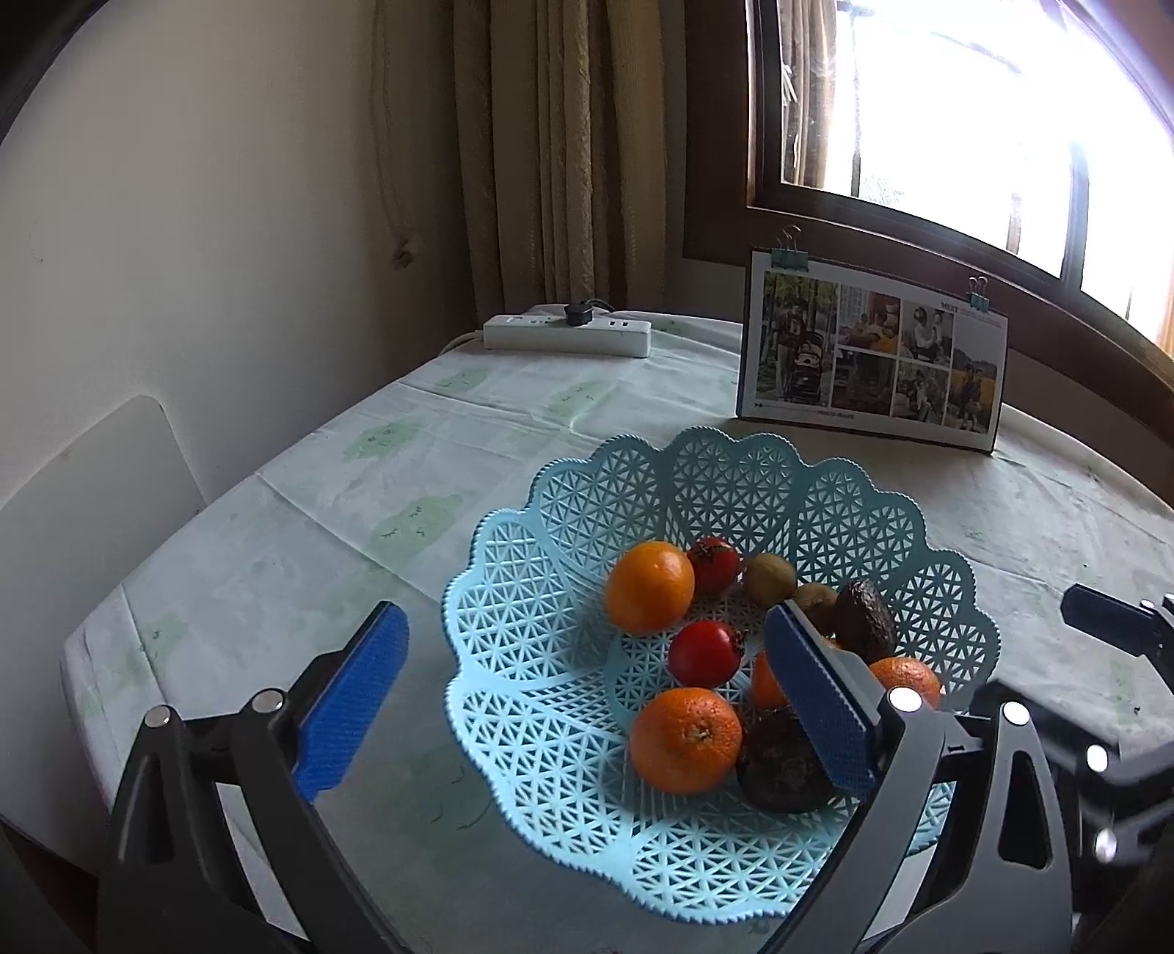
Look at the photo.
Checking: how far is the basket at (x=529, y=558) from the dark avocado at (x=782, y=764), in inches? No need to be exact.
Around 5 in
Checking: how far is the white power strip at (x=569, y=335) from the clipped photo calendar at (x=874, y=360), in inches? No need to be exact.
Around 12 in
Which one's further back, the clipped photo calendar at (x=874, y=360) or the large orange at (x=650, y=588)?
The clipped photo calendar
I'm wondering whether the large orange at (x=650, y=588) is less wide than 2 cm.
Nope
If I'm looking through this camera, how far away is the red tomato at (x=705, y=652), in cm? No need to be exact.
Around 16 cm
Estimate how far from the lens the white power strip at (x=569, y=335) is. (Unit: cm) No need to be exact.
Around 47 cm
